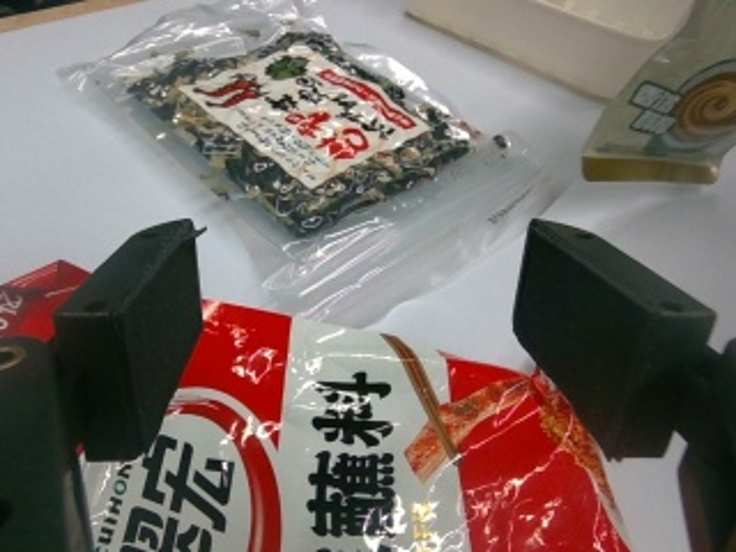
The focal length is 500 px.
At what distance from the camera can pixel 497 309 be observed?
0.230 meters

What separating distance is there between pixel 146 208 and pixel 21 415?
0.194m

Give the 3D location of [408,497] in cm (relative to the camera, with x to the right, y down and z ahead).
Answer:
(1.2, 6.9, 15.5)

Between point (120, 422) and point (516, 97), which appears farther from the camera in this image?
point (516, 97)

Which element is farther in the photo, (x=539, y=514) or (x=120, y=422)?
(x=539, y=514)

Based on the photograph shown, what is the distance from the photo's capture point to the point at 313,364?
180 mm

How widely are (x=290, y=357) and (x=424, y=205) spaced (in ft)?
0.384

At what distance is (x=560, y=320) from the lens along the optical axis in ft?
0.323

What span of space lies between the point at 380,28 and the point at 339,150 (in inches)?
8.68

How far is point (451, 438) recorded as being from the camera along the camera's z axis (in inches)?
6.63

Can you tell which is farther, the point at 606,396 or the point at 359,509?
the point at 359,509

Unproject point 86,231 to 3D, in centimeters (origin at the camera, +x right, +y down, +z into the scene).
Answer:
(-12.9, -2.1, 21.9)

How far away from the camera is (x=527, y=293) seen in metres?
0.108

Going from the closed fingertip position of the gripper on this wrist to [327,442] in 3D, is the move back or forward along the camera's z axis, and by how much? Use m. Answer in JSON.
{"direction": "forward", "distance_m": 0.055}

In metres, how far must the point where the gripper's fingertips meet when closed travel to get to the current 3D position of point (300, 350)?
0.084

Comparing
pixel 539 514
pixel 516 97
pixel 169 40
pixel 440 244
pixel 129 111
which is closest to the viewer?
pixel 539 514

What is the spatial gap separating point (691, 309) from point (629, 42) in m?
0.346

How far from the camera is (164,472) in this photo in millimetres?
144

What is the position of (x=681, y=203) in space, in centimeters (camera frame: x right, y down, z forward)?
(18.7, -4.3, 31.3)

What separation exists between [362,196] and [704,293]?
17.7cm

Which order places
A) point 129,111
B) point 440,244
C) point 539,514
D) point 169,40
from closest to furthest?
point 539,514 < point 440,244 < point 129,111 < point 169,40

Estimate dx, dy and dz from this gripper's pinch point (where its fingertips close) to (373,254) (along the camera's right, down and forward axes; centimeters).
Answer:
(0.6, -0.6, 12.4)

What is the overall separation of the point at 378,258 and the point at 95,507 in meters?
0.147

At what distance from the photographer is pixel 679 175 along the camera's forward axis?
314 millimetres

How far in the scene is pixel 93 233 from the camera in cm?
21.8

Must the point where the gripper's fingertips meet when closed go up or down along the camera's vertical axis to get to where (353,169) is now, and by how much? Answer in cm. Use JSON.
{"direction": "up", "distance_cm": 5.1}

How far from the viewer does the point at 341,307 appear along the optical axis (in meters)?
0.209
